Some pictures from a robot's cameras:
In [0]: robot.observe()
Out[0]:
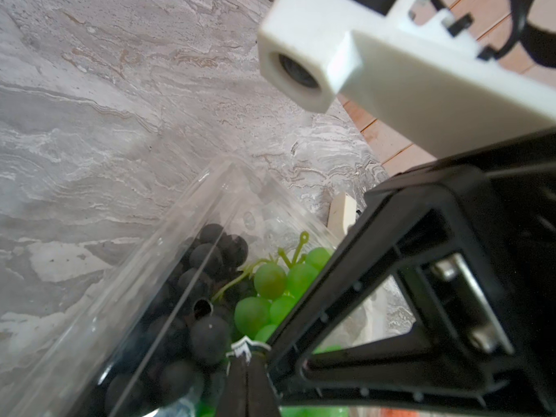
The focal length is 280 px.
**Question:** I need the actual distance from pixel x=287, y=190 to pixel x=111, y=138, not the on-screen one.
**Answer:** 150 mm

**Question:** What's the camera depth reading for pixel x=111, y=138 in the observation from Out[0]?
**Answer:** 171 mm

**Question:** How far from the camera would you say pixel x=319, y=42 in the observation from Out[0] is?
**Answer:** 77 mm

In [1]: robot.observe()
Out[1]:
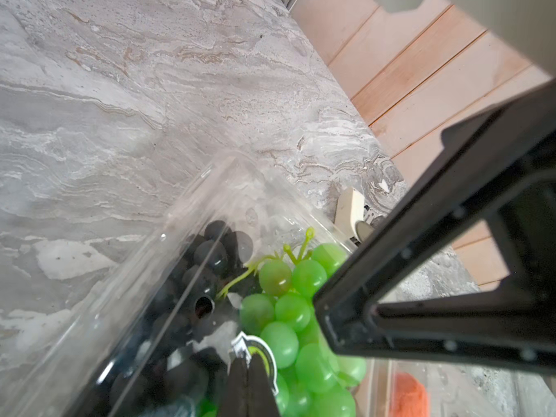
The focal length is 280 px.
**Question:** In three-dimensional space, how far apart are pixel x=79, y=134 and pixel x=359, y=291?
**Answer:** 175 mm

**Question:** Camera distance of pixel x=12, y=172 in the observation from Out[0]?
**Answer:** 128 mm

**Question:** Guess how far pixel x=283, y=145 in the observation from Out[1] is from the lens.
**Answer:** 279 mm

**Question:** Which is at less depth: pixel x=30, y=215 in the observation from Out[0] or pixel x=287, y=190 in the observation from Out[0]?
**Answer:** pixel x=30, y=215 in the observation from Out[0]

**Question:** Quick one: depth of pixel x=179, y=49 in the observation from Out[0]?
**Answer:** 249 mm

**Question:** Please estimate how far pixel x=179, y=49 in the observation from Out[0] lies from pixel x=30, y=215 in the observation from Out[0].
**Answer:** 191 mm

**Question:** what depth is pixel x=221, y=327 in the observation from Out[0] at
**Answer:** 113 mm

